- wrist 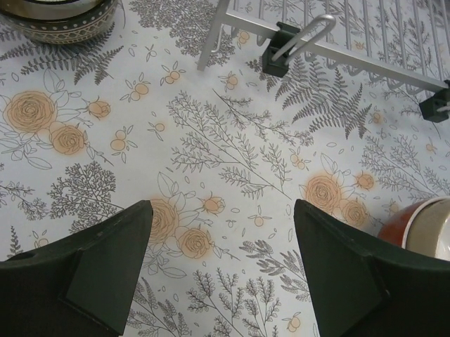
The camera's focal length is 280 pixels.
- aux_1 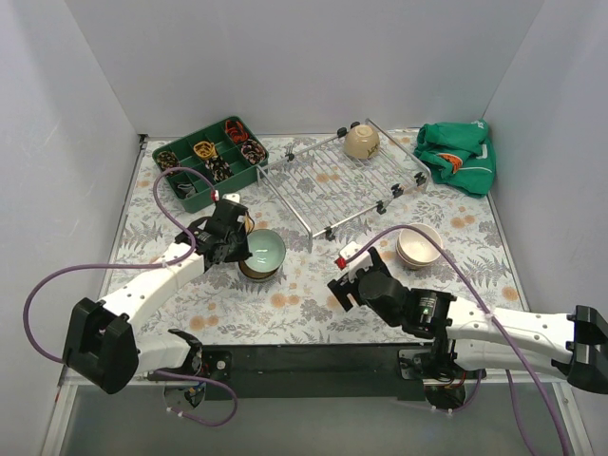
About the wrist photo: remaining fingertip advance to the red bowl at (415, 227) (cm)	2.9
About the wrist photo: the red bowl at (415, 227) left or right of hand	right
